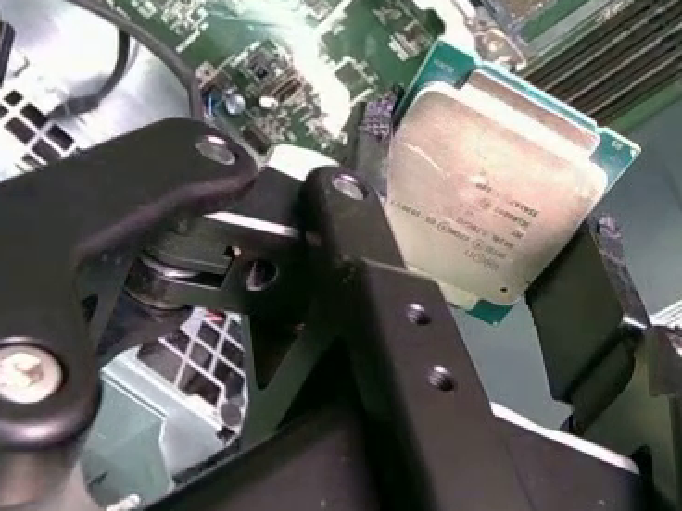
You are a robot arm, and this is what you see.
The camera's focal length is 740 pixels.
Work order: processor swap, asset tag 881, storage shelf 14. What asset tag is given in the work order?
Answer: The asset tag is 881.
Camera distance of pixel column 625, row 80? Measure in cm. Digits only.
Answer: 27.9
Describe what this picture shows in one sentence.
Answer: A black robotic gripper holds a computer processor above the inside of a computer, with a green circuit board in the background.
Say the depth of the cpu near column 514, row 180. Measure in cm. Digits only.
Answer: 14.2
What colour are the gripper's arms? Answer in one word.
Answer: Black
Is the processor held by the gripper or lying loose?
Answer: The processor is held between the gripper's fingers.
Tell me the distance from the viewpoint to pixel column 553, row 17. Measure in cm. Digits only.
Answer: 26.8
